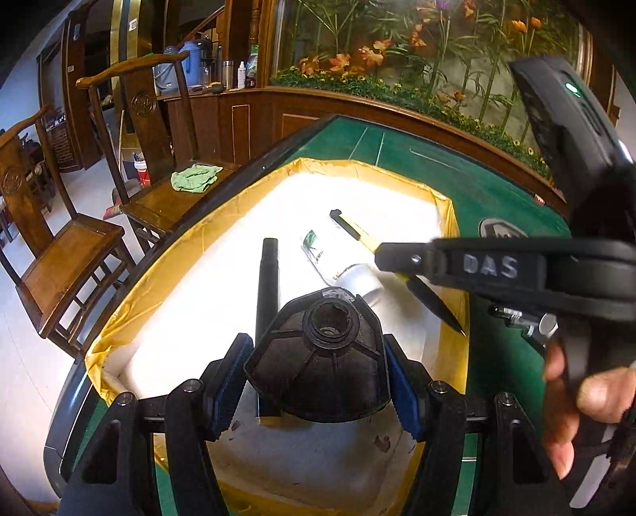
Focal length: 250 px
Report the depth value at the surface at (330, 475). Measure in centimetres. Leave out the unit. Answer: 9.7
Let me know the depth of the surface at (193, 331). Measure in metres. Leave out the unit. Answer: 0.139
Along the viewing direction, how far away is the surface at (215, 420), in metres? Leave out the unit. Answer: 0.064
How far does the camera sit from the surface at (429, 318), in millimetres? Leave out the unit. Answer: 168
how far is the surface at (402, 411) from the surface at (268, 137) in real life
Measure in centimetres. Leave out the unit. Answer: 148.5
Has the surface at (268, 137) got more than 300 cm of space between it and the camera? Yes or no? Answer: No.
